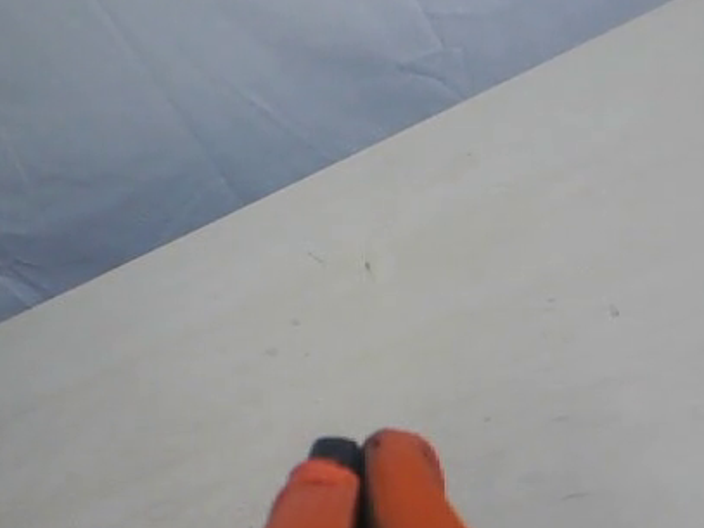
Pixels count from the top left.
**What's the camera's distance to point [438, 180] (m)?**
0.595

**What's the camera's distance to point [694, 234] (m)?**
0.418

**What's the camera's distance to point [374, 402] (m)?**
0.434

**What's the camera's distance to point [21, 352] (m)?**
0.708

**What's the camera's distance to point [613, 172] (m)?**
0.497

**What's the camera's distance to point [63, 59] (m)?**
0.785

